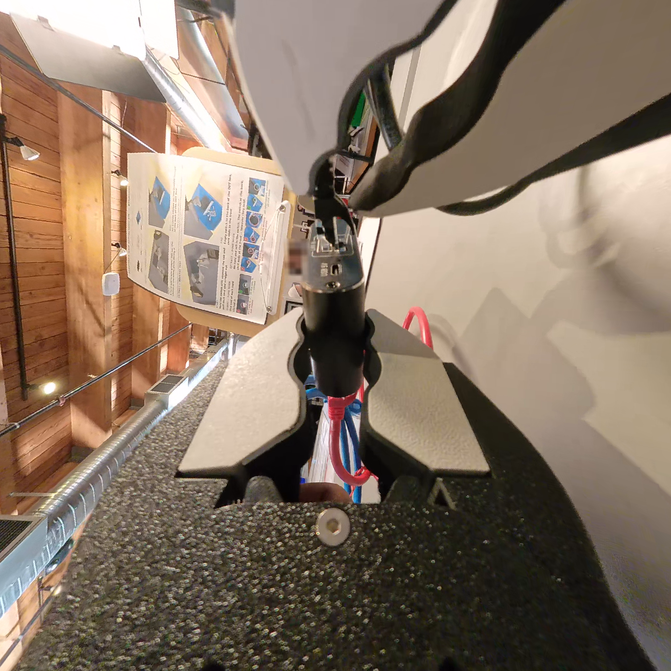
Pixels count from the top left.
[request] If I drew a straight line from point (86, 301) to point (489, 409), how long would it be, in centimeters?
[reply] 410.7cm or so.
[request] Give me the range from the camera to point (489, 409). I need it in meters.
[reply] About 0.077m.
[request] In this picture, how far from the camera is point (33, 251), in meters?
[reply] The camera is 2.606m from point (33, 251).
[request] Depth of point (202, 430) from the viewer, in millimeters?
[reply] I'd estimate 71mm.
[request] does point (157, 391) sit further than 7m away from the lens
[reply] no
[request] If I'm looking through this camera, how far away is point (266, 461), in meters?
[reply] 0.066m from the camera.
